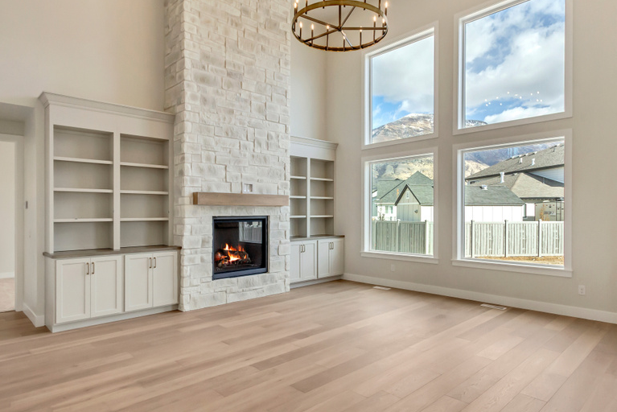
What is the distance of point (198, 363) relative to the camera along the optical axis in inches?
136

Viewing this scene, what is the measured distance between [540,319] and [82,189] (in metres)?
5.57

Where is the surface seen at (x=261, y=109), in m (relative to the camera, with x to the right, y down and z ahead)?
(-0.71, -1.46, 6.17)

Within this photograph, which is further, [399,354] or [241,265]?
[241,265]

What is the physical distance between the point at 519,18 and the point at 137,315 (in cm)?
633

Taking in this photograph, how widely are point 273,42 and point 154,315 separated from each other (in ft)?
14.2

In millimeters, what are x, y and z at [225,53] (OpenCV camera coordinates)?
(-1160, -2143, 5774)

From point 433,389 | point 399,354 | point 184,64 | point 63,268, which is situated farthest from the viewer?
point 184,64

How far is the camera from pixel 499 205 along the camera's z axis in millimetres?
5563

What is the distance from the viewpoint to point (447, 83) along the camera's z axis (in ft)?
19.9

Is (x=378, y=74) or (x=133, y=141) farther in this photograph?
(x=378, y=74)

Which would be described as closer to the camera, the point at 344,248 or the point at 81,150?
the point at 81,150

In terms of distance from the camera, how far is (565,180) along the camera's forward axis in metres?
4.87

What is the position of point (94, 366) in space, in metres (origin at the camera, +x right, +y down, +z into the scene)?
(-1.79, 1.35, 3.42)

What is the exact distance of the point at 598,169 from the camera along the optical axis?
15.1 ft

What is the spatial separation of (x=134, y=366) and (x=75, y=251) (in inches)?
85.7

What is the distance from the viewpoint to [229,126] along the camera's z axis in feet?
19.0

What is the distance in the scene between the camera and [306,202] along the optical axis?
731 cm

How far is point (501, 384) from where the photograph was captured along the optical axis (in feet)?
9.62

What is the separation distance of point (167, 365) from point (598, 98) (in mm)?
5379

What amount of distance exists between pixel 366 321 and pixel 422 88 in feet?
12.9

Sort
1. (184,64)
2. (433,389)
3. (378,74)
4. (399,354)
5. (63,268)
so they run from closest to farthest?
(433,389)
(399,354)
(63,268)
(184,64)
(378,74)

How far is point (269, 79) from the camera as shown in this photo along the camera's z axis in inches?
248
